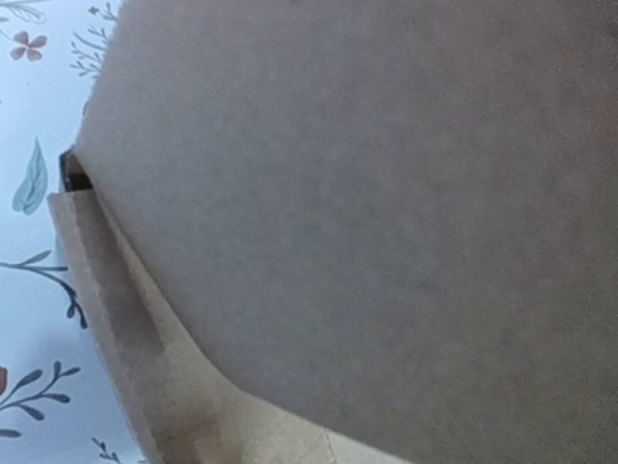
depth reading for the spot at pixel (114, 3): 6in.
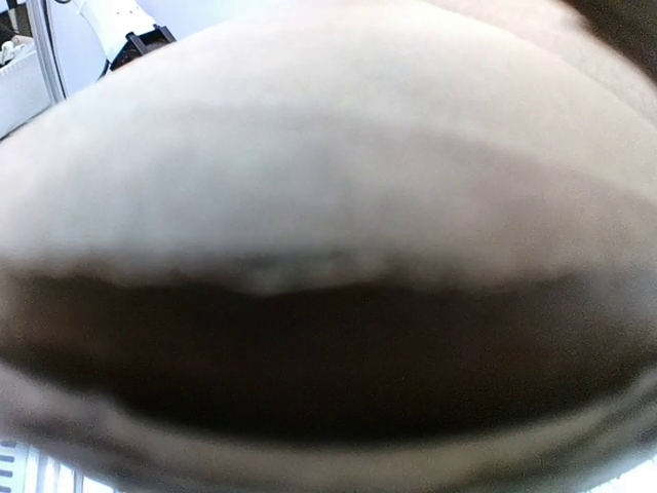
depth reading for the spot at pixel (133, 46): 12in.
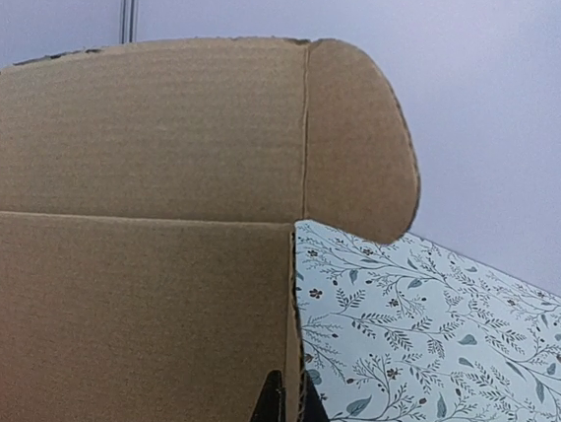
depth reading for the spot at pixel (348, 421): 11in.
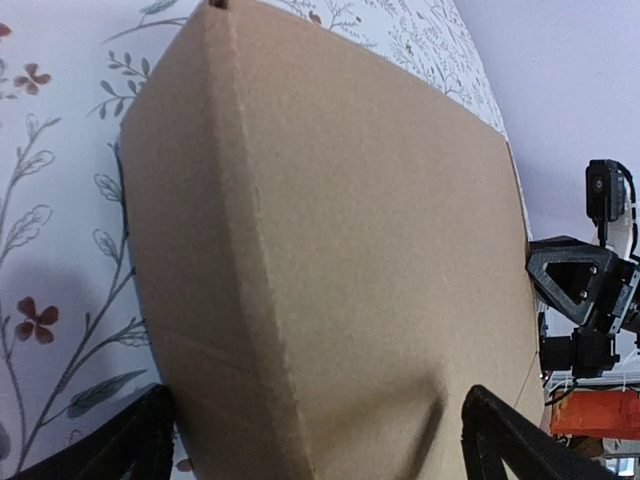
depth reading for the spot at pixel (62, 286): 3in.
